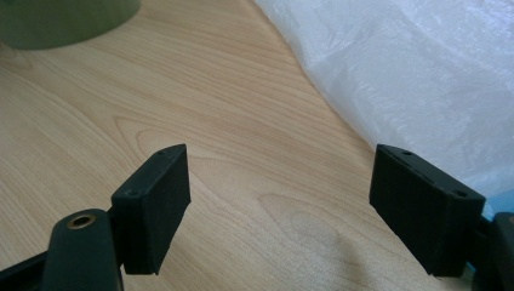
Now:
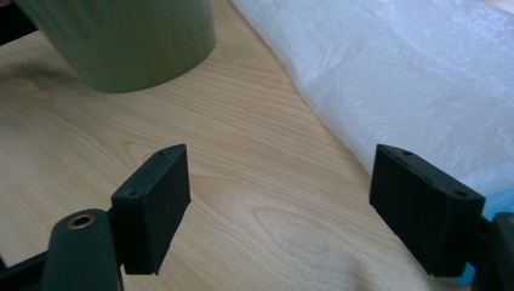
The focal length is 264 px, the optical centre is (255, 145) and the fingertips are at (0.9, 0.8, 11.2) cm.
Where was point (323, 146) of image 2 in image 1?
[332, 131]
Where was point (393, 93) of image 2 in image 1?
[408, 80]
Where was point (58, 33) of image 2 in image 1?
out of view
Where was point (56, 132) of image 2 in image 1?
[35, 102]
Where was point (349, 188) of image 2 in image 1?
[361, 177]
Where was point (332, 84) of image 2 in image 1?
[343, 67]
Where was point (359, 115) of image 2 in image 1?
[374, 101]
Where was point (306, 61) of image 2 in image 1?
[314, 41]
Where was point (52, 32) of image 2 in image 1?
out of view
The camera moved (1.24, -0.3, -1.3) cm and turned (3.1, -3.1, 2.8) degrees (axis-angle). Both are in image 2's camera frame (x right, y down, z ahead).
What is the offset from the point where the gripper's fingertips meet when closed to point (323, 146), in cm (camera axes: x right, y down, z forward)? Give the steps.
In image 1: (332, 131)
Lens distortion: small
Without the rotation = (332, 131) rotated by (-3.1, 3.1, -2.8) degrees = (347, 141)
Parallax in x = 347 - 323 = 24 px
Pixels from centre = 347 - 255 = 92 px
Depth = (focal length * move right - pixels from centre * move ahead) / parallax = (264 * 1.24 - 92 * (-1.3)) / 24 = (327.36 - (-119.6)) / 24 = 446.96 / 24 = 18.6 cm
Right of the camera = (x - centre x) * depth / focal length = (323 - 255) * 18.6 / 264 = 4.8 cm
Down from the camera = (y - centre y) * depth / focal length = (146 - 145) * 18.6 / 264 = 0.1 cm
From the fingertips = (right, down, depth) - fingertips = (4.8, 0.1, 18.6) - (0.9, 0.8, 11.2) = (3.9, -0.7, 7.4) cm
If I closed now, would that point be between the fingertips? no
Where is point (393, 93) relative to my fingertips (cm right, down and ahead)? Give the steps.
In image 1: (408, 80)
Lens distortion: small
Without the rotation = (408, 80) rotated by (-3.1, 3.1, -2.8) degrees = (422, 85)
Parallax in x = 422 - 393 = 29 px
Pixels from centre = 422 - 255 = 167 px
Depth = (focal length * move right - pixels from centre * move ahead) / parallax = (264 * 1.24 - 167 * (-1.3)) / 29 = (327.36 - (-217.1)) / 29 = 544.46 / 29 = 18.8 cm
Right of the camera = (x - centre x) * depth / focal length = (393 - 255) * 18.8 / 264 = 9.8 cm
Down from the camera = (y - centre y) * depth / focal length = (93 - 145) * 18.8 / 264 = -3.7 cm
From the fingertips = (right, down, depth) - fingertips = (9.8, -3.7, 18.8) - (0.9, 0.8, 11.2) = (8.9, -4.5, 7.6) cm
If I closed now, would that point be between the fingertips? no
